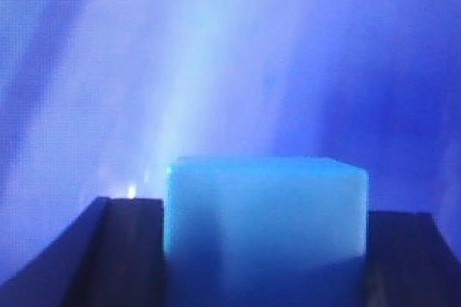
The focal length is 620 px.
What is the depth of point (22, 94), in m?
0.358
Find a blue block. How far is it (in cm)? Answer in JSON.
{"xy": [267, 233], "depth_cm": 10.1}
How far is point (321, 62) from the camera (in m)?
0.383
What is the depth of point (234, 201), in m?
0.101
